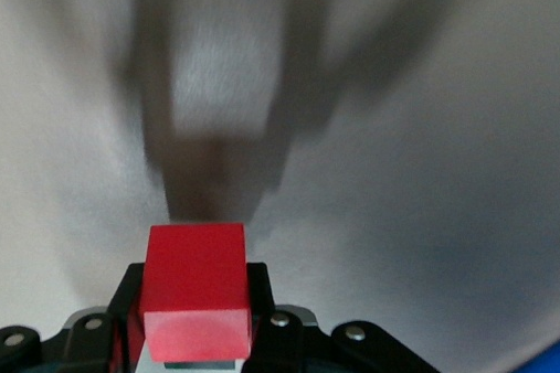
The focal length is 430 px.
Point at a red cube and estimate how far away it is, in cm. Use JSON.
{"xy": [194, 304], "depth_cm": 12.8}
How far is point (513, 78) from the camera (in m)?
0.138
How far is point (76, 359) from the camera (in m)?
0.096
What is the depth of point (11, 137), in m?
0.158
